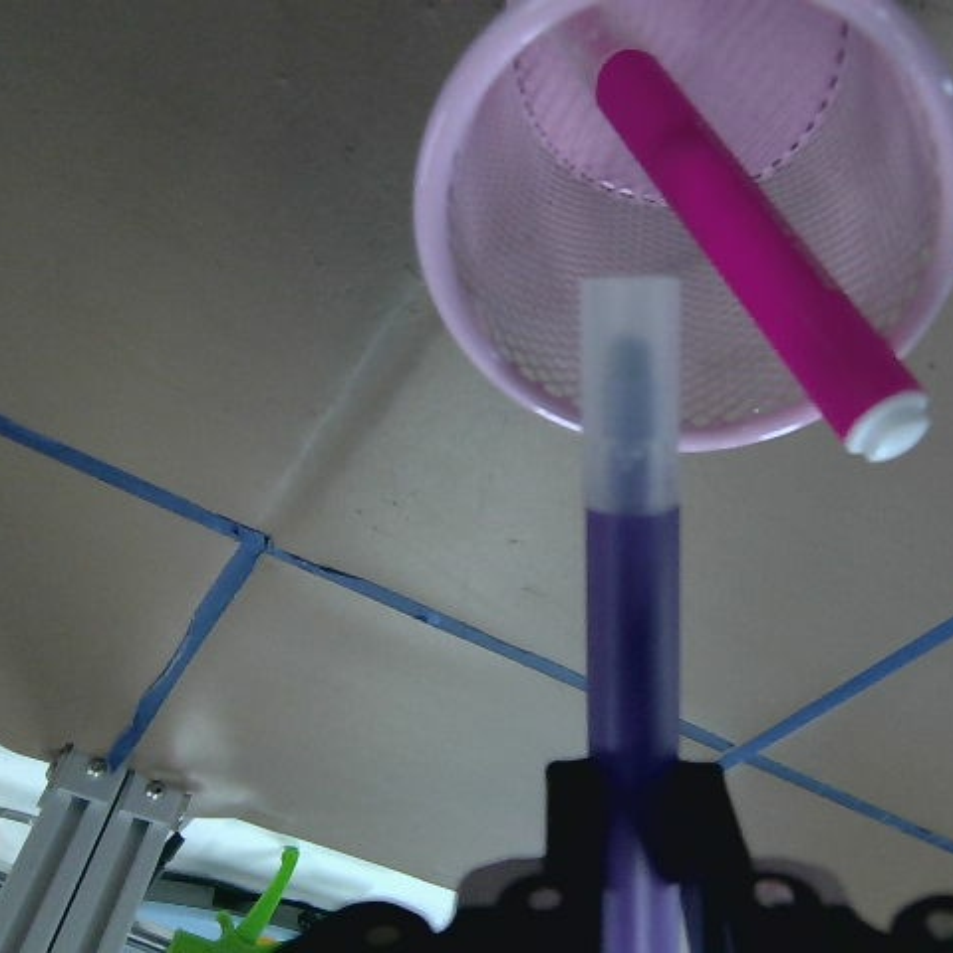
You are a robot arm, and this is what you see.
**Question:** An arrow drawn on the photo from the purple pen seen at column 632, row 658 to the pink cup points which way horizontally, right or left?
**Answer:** Left.

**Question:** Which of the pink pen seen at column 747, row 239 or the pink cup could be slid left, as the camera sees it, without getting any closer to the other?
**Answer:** The pink cup.

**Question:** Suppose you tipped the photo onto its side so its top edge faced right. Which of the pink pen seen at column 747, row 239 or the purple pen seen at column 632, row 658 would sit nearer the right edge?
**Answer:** The pink pen.

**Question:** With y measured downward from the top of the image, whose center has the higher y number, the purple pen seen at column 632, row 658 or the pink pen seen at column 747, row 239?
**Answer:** The purple pen.

